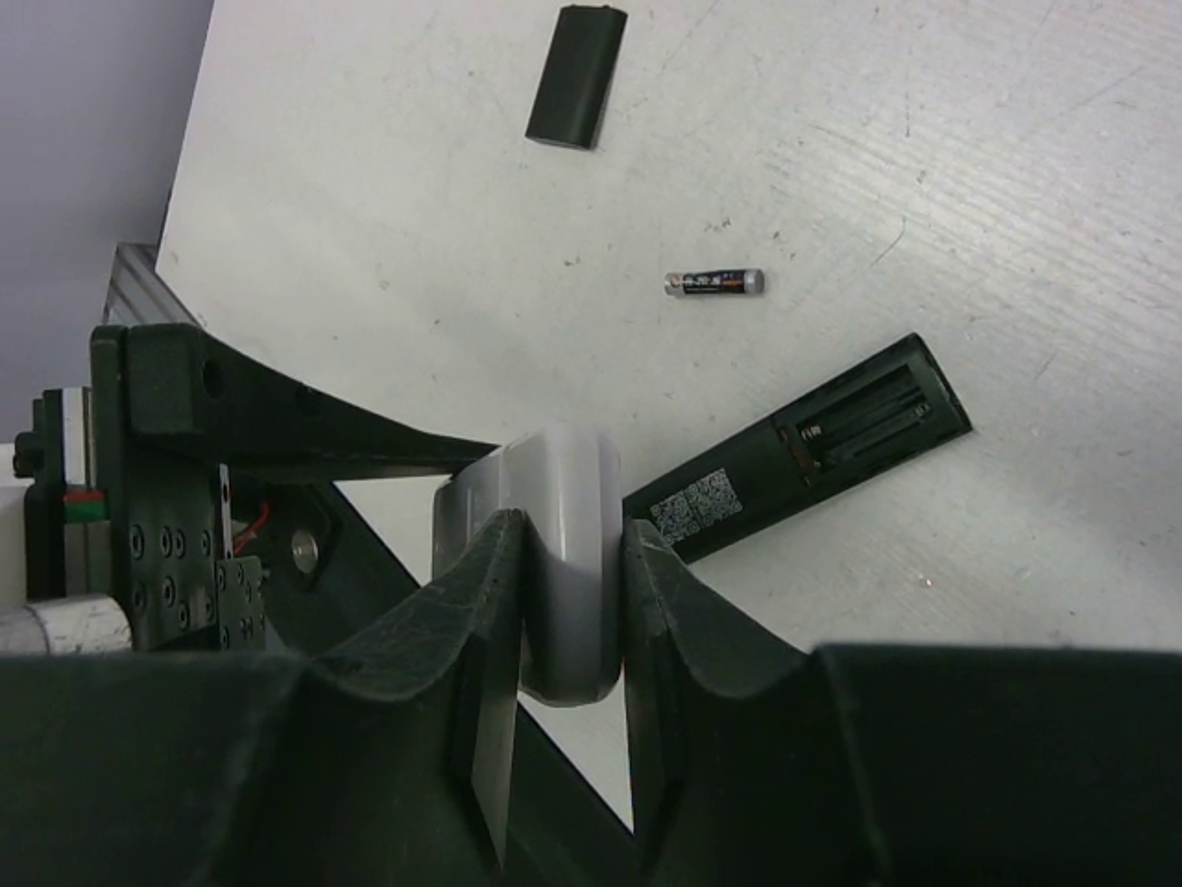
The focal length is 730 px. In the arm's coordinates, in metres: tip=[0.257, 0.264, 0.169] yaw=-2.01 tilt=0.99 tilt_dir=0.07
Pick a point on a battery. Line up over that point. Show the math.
Battery: pixel (745, 281)
Spot straight below the gripper: (572, 532)
Gap right in the picture ≈ -0.035 m, after correcting for the viewing angle (in raw pixels, the point is right of the landing spot)
Gap up in the picture ≈ 0.076 m
Picture right, in the arm's axes = (cos(yaw), sin(yaw)) = (cos(-2.01), sin(-2.01)) = (-0.425, -0.905)
Picture up, in the arm's axes = (-sin(yaw), cos(yaw)) = (0.905, -0.425)
Move = gap right × picture right + gap up × picture up = -0.035 × (-0.425, -0.905) + 0.076 × (0.905, -0.425) = (0.084, -0.001) m
Goal = tip + move = (0.257, 0.264) + (0.084, -0.001) = (0.341, 0.263) m
Distance to move = √(0.084² + (-0.001)²) = 0.084 m
Lined up to begin with (within 0.02 m)? 0.084 ≥ 0.02, so no
